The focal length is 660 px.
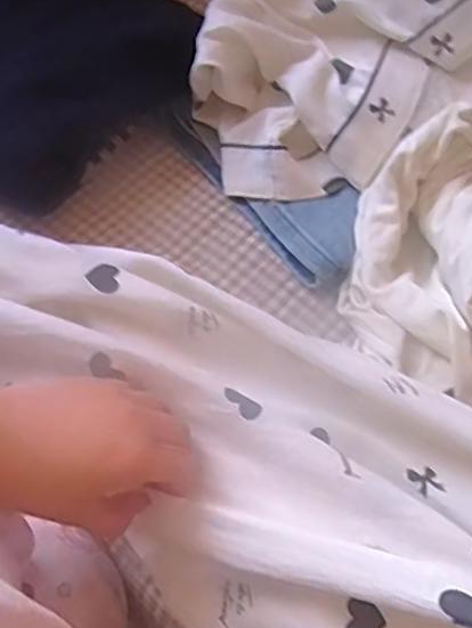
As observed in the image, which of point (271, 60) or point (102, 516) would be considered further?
point (271, 60)

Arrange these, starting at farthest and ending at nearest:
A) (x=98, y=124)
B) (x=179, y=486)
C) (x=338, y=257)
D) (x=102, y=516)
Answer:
1. (x=98, y=124)
2. (x=338, y=257)
3. (x=179, y=486)
4. (x=102, y=516)

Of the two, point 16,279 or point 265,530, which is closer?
point 265,530

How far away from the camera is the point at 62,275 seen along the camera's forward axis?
0.410 m

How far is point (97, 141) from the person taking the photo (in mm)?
500

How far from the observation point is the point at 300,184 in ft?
1.524

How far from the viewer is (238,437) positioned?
14.92 inches

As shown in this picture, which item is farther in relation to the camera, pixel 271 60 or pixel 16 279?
pixel 271 60

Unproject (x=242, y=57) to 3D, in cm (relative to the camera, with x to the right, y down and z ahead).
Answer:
(0.5, -19.0, 47.6)

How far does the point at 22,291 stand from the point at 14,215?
11.2 cm

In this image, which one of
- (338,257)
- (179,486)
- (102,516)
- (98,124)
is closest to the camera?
(102,516)

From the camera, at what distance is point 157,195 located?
49.9cm

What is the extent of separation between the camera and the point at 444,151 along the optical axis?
441 millimetres

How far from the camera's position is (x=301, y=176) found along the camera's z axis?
0.464 metres

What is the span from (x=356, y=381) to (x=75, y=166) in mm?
272

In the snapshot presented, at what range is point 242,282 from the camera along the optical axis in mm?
458

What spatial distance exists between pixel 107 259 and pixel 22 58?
17.6cm

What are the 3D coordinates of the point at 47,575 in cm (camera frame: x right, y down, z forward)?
(-10.7, 14.7, 38.5)

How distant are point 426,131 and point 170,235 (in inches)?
7.66

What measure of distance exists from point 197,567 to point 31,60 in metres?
0.362

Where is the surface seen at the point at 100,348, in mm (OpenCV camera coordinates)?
(-80, 20, 395)

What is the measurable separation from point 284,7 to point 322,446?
0.346 m

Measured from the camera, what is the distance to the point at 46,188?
49.8 cm
